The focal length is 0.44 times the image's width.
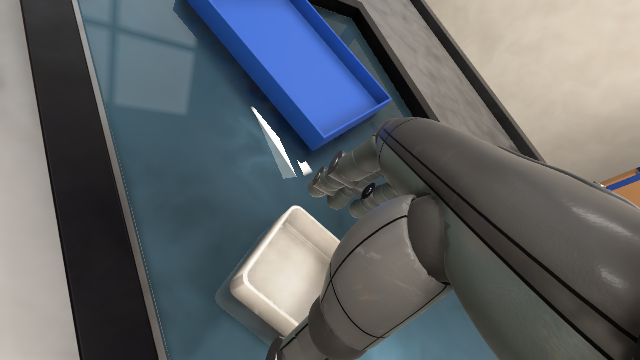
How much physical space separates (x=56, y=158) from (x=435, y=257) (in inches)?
9.52

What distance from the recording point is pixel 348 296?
0.096 metres

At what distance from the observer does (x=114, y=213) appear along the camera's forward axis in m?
0.201

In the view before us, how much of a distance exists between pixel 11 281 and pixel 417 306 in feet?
0.769

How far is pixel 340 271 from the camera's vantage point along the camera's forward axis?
0.322 feet

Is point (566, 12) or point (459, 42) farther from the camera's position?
point (459, 42)

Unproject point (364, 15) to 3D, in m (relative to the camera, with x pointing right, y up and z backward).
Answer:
(0.101, 0.373, -0.672)

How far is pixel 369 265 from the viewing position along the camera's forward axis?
0.090 m

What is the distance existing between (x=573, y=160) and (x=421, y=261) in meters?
5.326

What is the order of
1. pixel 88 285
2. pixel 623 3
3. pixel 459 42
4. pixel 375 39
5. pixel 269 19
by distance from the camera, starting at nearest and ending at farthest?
pixel 88 285, pixel 269 19, pixel 375 39, pixel 623 3, pixel 459 42

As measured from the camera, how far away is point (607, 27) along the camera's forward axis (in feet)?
12.147

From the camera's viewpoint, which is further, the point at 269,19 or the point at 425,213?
the point at 269,19

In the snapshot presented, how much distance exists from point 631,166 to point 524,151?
4306mm

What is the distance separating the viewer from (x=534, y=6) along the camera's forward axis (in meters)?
4.204

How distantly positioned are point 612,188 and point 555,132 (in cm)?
161.1

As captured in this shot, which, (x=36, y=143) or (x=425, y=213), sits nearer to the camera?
(x=425, y=213)

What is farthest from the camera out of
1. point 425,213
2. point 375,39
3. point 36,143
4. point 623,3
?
point 623,3

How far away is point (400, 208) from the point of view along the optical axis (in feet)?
0.295

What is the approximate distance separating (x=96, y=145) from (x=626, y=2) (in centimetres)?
551.8

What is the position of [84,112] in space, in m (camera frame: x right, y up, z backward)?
(-0.178, 0.051, -0.224)

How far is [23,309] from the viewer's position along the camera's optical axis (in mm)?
175

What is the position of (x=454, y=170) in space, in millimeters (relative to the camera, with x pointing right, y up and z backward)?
(39, 3, -85)

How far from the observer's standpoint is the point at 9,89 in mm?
229
